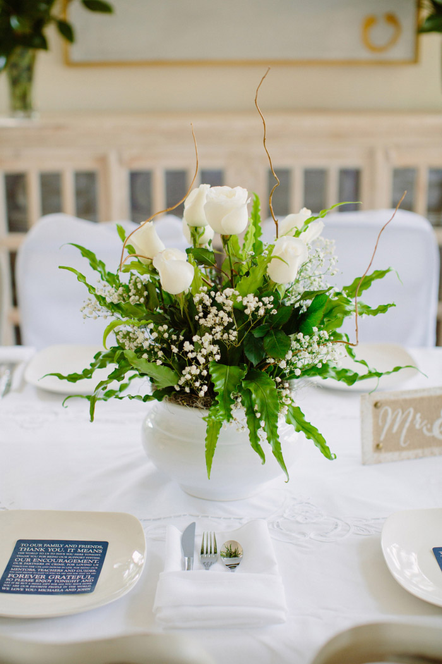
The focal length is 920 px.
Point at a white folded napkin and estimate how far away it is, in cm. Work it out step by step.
Location: (221, 584)
Opposite edges: (155, 596), (280, 575)
Span in the image = sqrt((280 - 155)^2 + (596 - 575)^2) = 127 px
True span ≈ 18.0 cm
Depth = focal length * true span / span in the image = 920 * 18.0 / 127 = 130.4 cm
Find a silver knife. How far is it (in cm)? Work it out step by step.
Location: (188, 546)
Opposite edges: (187, 569), (190, 523)
Span in the image = sqrt((190 - 187)^2 + (569 - 523)^2) = 46 px
True span ≈ 7.1 cm
Depth = focal length * true span / span in the image = 920 * 7.1 / 46 = 142.0 cm
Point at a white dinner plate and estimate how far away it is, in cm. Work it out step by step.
Location: (377, 363)
Opposite edges: (316, 381), (415, 360)
Span in the image = sqrt((415 - 316)^2 + (381 - 360)^2) = 101 px
True span ≈ 24.0 cm
Depth = focal length * true span / span in the image = 920 * 24.0 / 101 = 218.6 cm
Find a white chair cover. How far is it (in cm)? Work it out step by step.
Location: (62, 286)
Opposite edges: (21, 339), (170, 214)
Span in the image = sqrt((170 - 21)^2 + (339 - 214)^2) = 194 px
True span ≈ 55.3 cm
Depth = focal length * true span / span in the image = 920 * 55.3 / 194 = 262.2 cm
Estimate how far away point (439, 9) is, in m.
3.565
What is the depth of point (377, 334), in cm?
264.2
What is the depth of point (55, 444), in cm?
180.0
